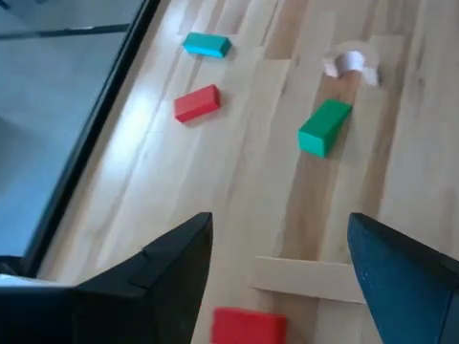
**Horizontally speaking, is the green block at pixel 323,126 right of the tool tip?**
yep

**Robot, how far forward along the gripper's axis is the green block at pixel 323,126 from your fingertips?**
21.4 centimeters

